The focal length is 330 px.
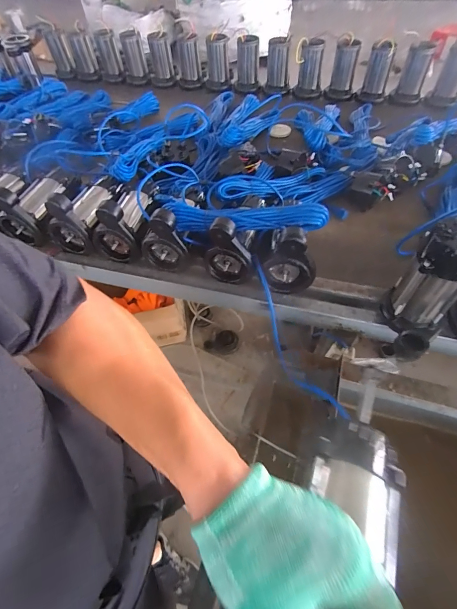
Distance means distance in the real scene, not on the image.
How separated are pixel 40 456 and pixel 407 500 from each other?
78.0 centimetres

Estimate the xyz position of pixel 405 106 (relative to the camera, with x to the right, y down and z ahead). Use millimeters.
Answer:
(690, -772, 1264)

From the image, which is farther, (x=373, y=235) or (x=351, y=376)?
(x=373, y=235)

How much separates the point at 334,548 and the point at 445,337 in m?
0.619

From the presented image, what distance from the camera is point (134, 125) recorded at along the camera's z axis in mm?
1261

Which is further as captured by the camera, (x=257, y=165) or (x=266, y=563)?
(x=257, y=165)

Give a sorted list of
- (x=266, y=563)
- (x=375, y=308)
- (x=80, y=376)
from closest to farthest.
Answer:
(x=266, y=563), (x=80, y=376), (x=375, y=308)

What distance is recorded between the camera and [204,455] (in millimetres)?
218

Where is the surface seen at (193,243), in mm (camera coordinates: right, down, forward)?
(-85, -150, 798)

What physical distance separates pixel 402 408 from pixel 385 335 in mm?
151

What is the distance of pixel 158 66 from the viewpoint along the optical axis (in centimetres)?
150.4

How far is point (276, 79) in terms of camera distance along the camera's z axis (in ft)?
4.347

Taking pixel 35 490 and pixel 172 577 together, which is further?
pixel 172 577

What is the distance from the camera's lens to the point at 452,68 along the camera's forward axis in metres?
1.158

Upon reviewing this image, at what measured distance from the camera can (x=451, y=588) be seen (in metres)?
0.602

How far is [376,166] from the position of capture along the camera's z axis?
924mm

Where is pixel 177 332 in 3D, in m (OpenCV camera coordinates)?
(-0.237, 0.131, 1.511)

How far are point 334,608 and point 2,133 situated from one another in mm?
1425

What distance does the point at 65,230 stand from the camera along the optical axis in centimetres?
82.4

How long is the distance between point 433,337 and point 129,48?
5.573 feet

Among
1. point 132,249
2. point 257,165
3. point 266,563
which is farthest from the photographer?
point 257,165

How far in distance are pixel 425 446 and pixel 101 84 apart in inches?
75.12

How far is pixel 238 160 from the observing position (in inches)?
36.59
